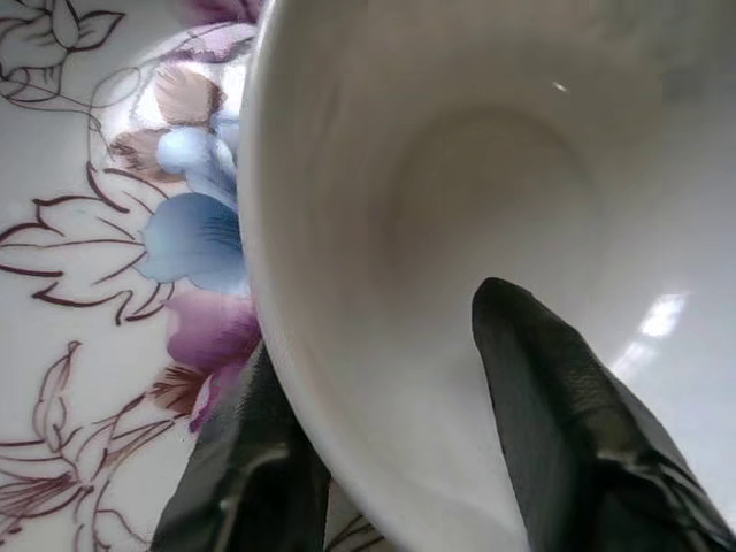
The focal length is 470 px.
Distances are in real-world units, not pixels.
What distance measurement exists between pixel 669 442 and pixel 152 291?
0.345 feet

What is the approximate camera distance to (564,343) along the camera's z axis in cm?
7.2

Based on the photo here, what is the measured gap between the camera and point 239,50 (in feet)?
0.398

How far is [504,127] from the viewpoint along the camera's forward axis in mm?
119

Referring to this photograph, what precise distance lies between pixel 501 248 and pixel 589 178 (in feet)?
0.101

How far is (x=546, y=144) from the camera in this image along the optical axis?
0.396 feet

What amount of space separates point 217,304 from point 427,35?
7.6 cm

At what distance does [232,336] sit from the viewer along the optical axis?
10.8 centimetres

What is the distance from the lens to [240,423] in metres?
0.061

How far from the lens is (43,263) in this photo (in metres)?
0.109

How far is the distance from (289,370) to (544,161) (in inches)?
3.58

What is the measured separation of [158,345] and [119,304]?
1.4 centimetres

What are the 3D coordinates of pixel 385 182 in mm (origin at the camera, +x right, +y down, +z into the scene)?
(4, -21, 111)

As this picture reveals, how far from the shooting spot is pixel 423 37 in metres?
0.098

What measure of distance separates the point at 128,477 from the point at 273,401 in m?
0.059

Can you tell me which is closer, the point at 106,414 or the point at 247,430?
the point at 247,430

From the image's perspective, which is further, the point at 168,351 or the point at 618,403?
the point at 168,351

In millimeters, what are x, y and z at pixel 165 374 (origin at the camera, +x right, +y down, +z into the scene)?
(-47, 24, 107)

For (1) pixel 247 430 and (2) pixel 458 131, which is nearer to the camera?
(1) pixel 247 430

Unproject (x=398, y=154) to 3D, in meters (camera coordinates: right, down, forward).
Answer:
(0.007, -0.028, 0.112)

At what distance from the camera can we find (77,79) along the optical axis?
0.402 feet
